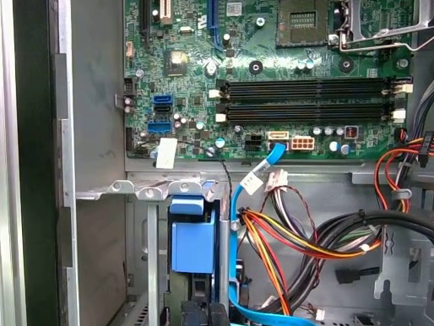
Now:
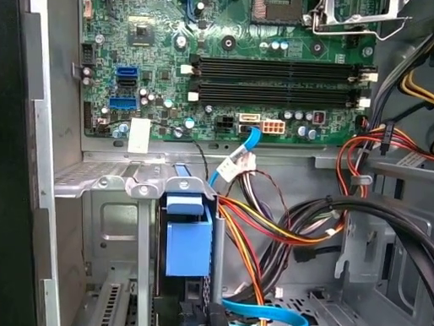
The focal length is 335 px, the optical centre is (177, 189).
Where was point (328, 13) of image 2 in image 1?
[353, 30]
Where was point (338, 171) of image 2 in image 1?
[376, 186]
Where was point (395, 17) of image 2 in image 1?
[426, 26]
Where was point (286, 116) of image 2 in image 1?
[315, 132]
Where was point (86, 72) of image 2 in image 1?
[127, 101]
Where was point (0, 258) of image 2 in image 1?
[32, 247]
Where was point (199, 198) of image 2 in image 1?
[201, 201]
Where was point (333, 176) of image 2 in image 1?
[373, 191]
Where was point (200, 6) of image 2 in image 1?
[226, 37]
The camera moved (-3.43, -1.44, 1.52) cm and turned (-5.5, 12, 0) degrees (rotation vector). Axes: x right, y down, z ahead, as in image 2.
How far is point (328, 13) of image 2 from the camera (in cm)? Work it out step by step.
Match in image 1: (353, 30)
Lens distortion: small
Without the rotation = (353, 30) rotated by (5.5, -12, 0) degrees = (277, 4)
Parallax in x = 277 - 328 = -51 px
Pixels from centre = 277 - 177 = 100 px
Depth = (focal length · move right - pixels from centre · move ahead) / parallax = (335 · (-3.43) - 100 · 1.52) / (-51) = (-1149.05 - 152) / (-51) = -1301.05 / (-51) = 25.5 cm
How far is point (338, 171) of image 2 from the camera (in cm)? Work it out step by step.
Match in image 1: (376, 186)
Lens distortion: small
Without the rotation = (376, 186) rotated by (5.5, -12, 0) degrees = (291, 155)
Parallax in x = 291 - 338 = -47 px
Pixels from centre = 291 - 177 = 114 px
Depth = (focal length · move right - pixels from centre · move ahead) / parallax = (335 · (-3.43) - 114 · 1.52) / (-47) = (-1149.05 - 173.28) / (-47) = -1322.33 / (-47) = 28.1 cm
